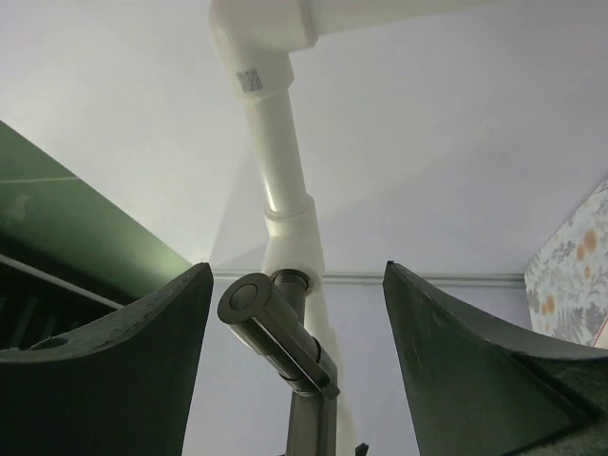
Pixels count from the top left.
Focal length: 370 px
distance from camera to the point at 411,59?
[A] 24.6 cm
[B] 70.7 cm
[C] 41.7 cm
[C] 41.7 cm
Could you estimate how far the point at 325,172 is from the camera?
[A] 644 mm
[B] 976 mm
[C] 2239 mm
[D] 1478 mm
[A] 644 mm
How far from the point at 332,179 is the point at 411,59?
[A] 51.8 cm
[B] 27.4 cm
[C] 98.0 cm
[B] 27.4 cm
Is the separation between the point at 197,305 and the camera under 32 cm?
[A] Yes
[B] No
[A] Yes
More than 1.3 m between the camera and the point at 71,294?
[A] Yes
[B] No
[A] Yes
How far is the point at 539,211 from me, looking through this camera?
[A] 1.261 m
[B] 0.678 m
[B] 0.678 m
